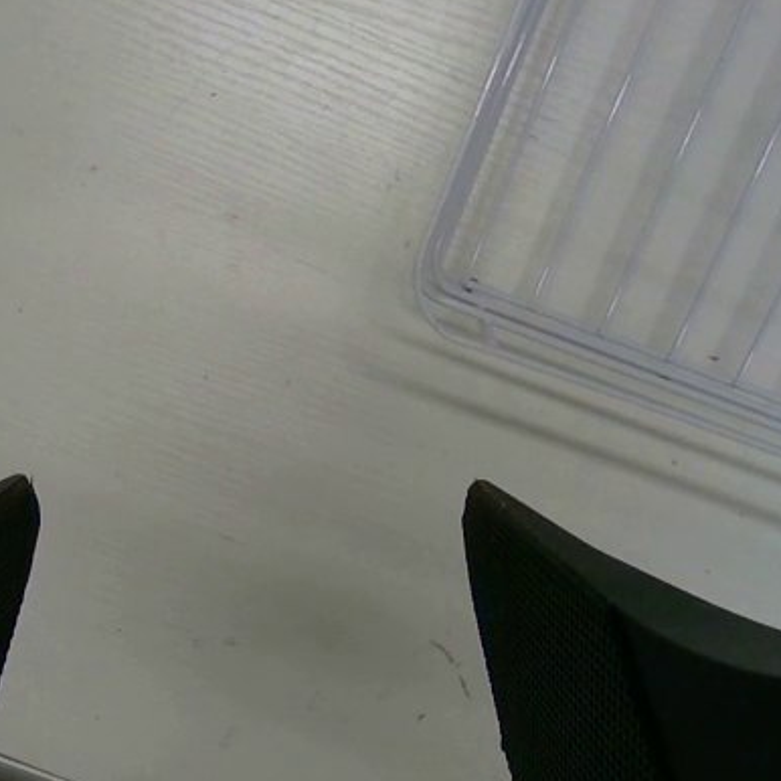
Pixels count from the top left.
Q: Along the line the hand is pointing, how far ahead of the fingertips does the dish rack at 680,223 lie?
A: 19.1 centimeters
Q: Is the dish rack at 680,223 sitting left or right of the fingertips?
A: right
